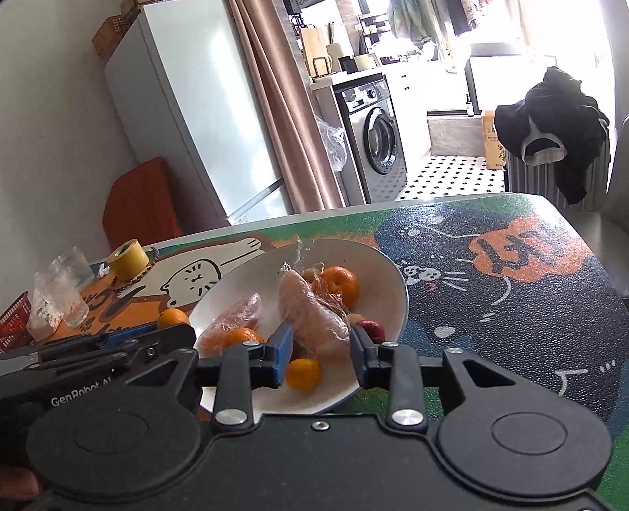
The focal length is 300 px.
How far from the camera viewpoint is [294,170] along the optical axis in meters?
1.218

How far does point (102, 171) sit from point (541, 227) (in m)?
1.490

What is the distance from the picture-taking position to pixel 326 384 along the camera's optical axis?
193 mm

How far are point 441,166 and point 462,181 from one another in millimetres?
371

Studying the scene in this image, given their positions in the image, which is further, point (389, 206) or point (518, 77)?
point (518, 77)

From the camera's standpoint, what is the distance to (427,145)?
2.379 meters

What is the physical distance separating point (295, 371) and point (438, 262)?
0.184 meters

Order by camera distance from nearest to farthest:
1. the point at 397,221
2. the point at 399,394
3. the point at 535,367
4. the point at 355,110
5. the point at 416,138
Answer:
the point at 399,394 → the point at 535,367 → the point at 397,221 → the point at 355,110 → the point at 416,138

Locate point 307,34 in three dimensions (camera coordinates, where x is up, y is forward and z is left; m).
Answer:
(1.178, 1.279, 0.041)

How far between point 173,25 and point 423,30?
1.469 m

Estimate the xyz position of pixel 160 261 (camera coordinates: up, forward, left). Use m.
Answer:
(-0.011, 0.516, 0.292)

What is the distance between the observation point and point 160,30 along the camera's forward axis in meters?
0.680

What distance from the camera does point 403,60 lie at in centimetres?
205.7

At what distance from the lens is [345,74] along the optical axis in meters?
1.405

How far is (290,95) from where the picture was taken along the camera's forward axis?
1.093 m

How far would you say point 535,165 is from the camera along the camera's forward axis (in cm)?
83.9

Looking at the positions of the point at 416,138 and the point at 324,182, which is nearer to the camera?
the point at 324,182

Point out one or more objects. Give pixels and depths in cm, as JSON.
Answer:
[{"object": "round white ceramic plate", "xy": [396, 275], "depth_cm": 23.5}]
